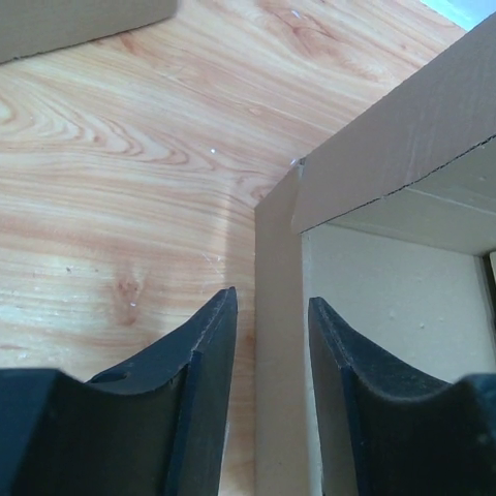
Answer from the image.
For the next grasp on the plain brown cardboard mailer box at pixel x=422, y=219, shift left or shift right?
Right.
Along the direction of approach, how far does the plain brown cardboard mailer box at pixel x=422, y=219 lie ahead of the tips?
134 mm.
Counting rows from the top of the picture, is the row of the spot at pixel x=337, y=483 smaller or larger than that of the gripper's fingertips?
Larger.
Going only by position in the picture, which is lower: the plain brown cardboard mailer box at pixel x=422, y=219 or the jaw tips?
The jaw tips.
